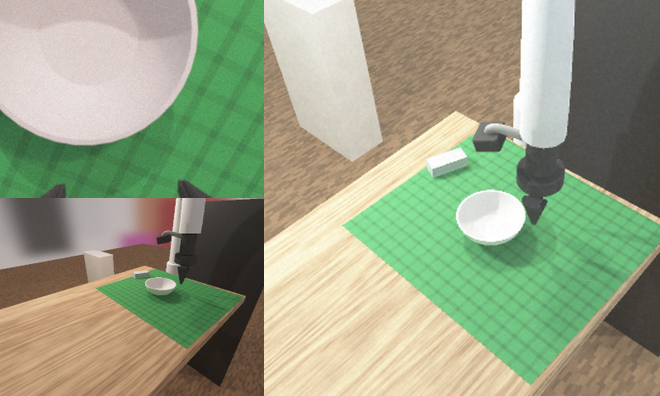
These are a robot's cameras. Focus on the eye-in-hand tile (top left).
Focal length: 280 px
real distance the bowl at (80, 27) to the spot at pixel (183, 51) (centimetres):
6.6
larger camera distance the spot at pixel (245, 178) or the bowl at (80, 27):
spot at pixel (245, 178)
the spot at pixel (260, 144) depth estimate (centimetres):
20.3
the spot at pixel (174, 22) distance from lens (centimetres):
15.7
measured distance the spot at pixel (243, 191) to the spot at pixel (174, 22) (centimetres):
13.8
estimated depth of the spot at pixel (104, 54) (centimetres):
17.7
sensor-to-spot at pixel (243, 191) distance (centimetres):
21.0
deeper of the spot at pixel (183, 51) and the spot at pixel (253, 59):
spot at pixel (253, 59)
